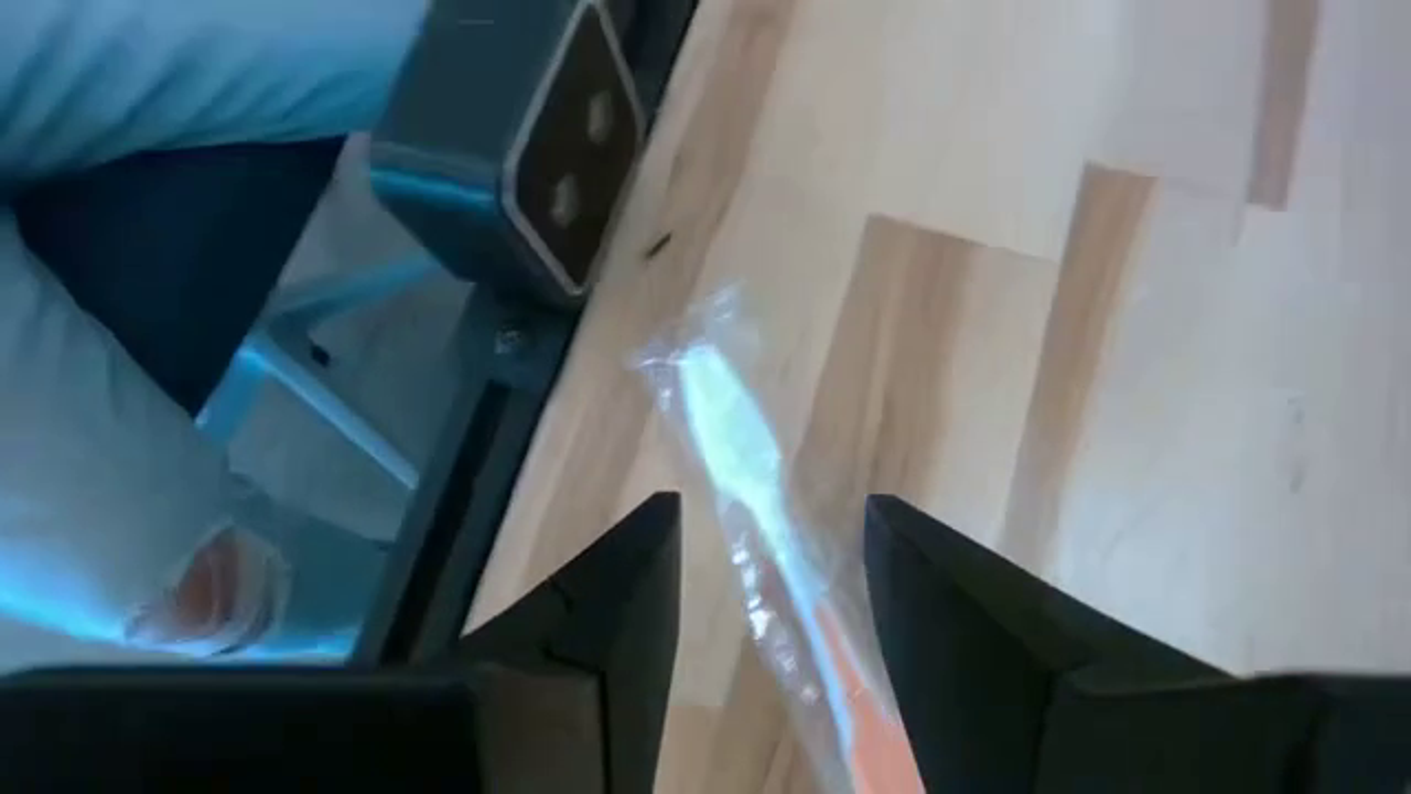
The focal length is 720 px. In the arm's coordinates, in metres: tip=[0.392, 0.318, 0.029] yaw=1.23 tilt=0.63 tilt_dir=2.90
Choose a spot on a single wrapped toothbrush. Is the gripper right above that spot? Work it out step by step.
Single wrapped toothbrush: pixel (759, 550)
Spot straight below the gripper: (771, 538)
Gap right in the image ≈ -0.002 m
Gap up in the image ≈ -0.003 m
Image right, in the arm's axes = (cos(yaw), sin(yaw)) = (cos(1.23), sin(1.23)) = (0.334, 0.942)
Image up, in the arm's axes = (-sin(yaw), cos(yaw)) = (-0.942, 0.334)
Move = gap right * image right + gap up * image up = -0.002 * (0.334, 0.942) + (-0.003) * (-0.942, 0.334) = (0.002, -0.003) m
New position = tip + move = (0.392, 0.318) + (0.002, -0.003) = (0.394, 0.315) m
Length of the move = sqrt(0.002^2 + (-0.003)^2) = 0.004 m
Lined up (within 0.02 m)? 0.004 < 0.02, so yes
